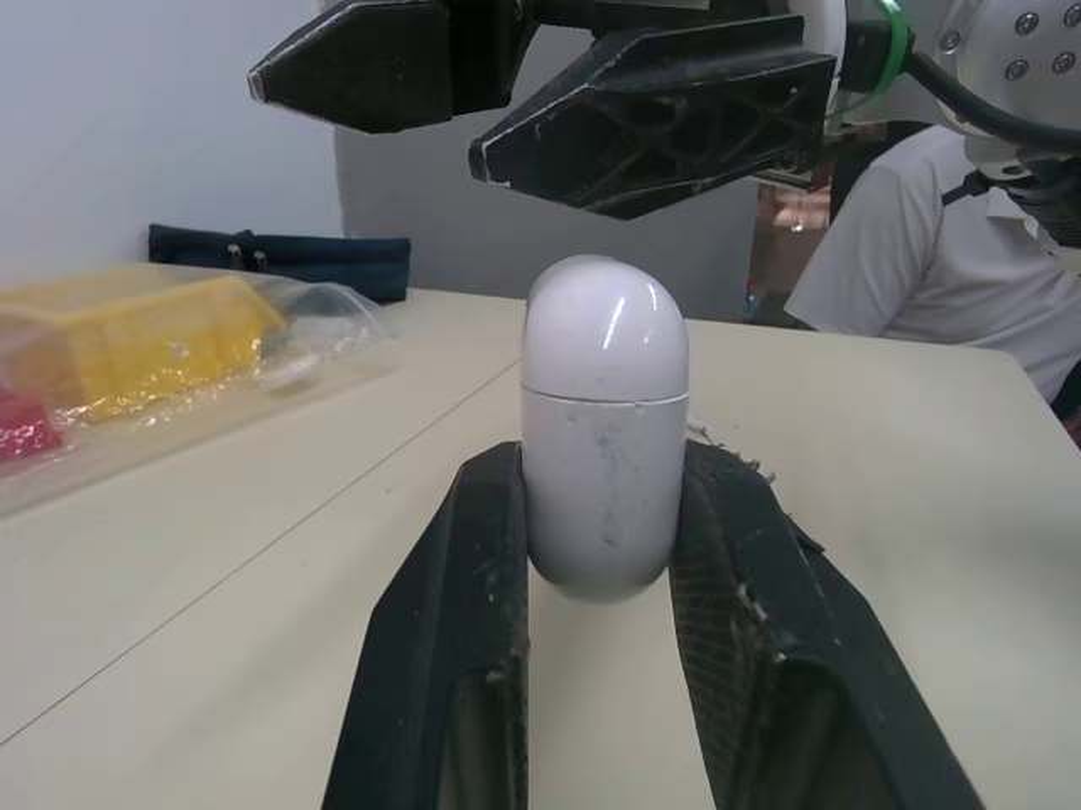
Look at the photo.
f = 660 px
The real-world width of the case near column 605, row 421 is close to 2 cm.
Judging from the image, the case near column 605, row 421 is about 4 cm long.
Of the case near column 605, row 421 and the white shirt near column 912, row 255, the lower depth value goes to the case.
